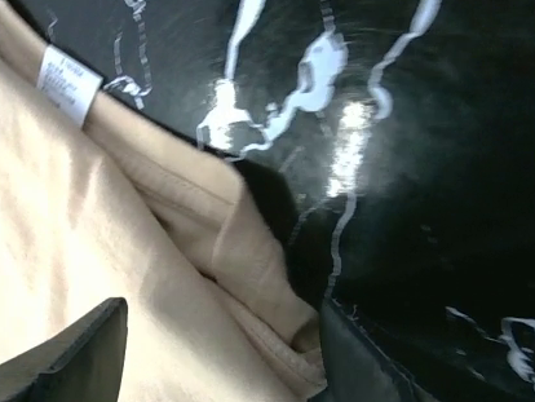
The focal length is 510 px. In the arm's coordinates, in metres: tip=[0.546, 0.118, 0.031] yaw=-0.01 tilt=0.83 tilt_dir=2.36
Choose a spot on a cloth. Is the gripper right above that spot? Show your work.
Cloth: at (47, 217)
Where the gripper would land: (233, 299)
Error right in the image ~ -0.087 m
Error up in the image ~ 0.011 m
Image right, in the arm's axes = (cos(yaw), sin(yaw)) = (cos(-0.01), sin(-0.01)) = (1.000, -0.010)
Image up, in the arm's axes = (-sin(yaw), cos(yaw)) = (0.010, 1.000)
Move = error right * image right + error up * image up = -0.087 * (1.000, -0.010) + 0.011 * (0.010, 1.000) = (-0.087, 0.012) m
New position = tip + move = (0.546, 0.118) + (-0.087, 0.012) = (0.459, 0.130) m
Length of the move = sqrt((-0.087)**2 + 0.012**2) = 0.088 m
Lined up (within 0.02 m)? 0.088 >= 0.02, so no
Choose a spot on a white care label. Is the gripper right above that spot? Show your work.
White care label: at (66, 82)
Where the gripper would land: (233, 299)
Error right in the image ~ -0.088 m
Error up in the image ~ 0.061 m
Image right, in the arm's axes = (cos(yaw), sin(yaw)) = (cos(-0.01), sin(-0.01)) = (1.000, -0.010)
Image up, in the arm's axes = (-sin(yaw), cos(yaw)) = (0.010, 1.000)
Move = error right * image right + error up * image up = -0.088 * (1.000, -0.010) + 0.061 * (0.010, 1.000) = (-0.087, 0.062) m
New position = tip + move = (0.546, 0.118) + (-0.087, 0.062) = (0.459, 0.180) m
Length of the move = sqrt((-0.087)**2 + 0.062**2) = 0.107 m
Lined up (within 0.02 m)? 0.107 >= 0.02, so no
